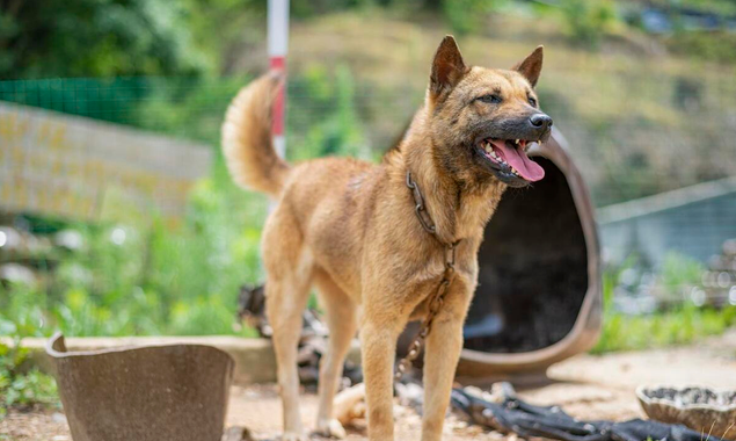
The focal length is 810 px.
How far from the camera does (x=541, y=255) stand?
654 cm

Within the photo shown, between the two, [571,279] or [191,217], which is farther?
[191,217]

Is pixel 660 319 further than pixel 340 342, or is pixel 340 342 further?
pixel 660 319

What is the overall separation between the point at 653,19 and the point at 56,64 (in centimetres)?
1290

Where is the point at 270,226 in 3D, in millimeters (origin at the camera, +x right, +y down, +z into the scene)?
(-567, 37, 4696)

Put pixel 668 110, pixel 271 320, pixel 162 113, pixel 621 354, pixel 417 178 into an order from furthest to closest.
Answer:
pixel 668 110 > pixel 162 113 > pixel 621 354 > pixel 271 320 > pixel 417 178

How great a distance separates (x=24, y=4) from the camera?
42.6 feet

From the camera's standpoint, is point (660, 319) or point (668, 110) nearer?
point (660, 319)

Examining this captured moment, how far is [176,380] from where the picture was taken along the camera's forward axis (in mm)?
3714

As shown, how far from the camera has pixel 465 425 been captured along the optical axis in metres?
4.85

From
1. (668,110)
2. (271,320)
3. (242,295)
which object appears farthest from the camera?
(668,110)

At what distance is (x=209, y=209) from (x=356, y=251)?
476cm

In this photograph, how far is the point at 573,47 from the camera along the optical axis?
55.9 feet

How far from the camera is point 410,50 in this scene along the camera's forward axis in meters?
16.6

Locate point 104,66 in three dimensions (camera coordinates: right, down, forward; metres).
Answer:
(-4.50, -2.62, 13.77)

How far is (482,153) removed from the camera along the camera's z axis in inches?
138

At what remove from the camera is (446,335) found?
151 inches

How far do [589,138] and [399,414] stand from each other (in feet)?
29.2

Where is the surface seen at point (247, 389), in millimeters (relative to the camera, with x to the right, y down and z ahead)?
(-859, 1202, 5744)

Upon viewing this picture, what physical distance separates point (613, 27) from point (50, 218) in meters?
13.1

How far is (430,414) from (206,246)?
461 centimetres

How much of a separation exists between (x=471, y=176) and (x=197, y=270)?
15.5 ft

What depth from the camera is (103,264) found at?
799 centimetres
